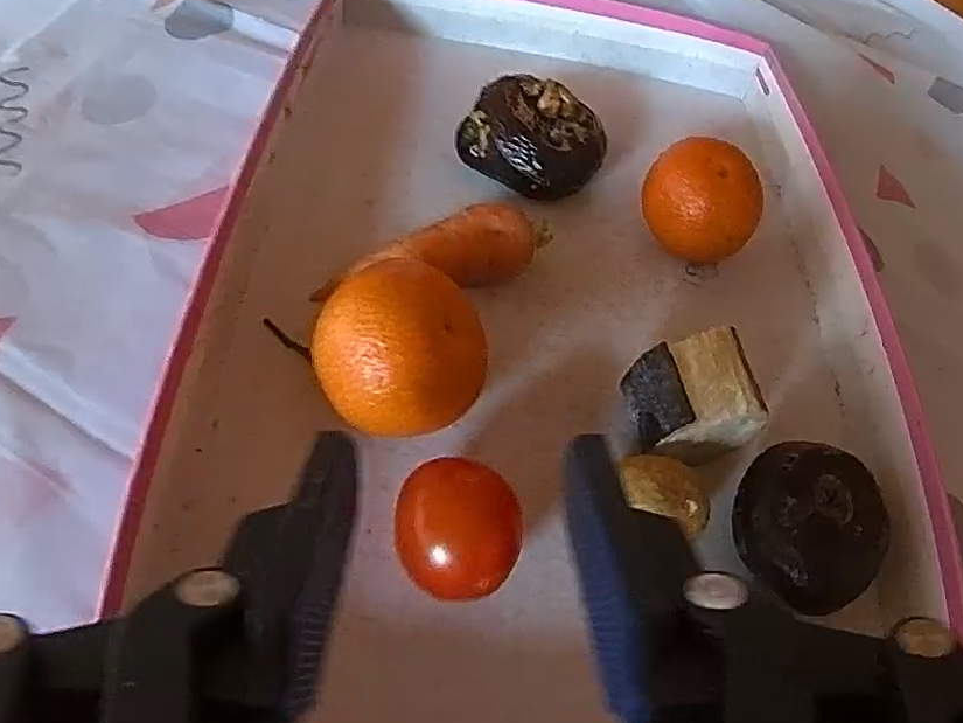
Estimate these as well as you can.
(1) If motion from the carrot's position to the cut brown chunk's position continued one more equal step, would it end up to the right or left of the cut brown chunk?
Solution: right
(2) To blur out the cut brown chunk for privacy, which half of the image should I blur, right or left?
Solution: right
